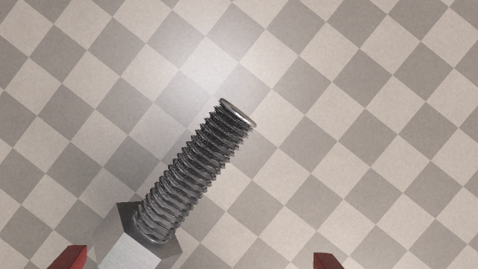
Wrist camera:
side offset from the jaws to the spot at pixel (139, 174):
1 inch left
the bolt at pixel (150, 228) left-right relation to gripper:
Left
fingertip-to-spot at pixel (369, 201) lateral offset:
3 inches right
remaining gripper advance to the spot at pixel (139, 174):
3 inches
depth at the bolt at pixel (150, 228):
6 inches
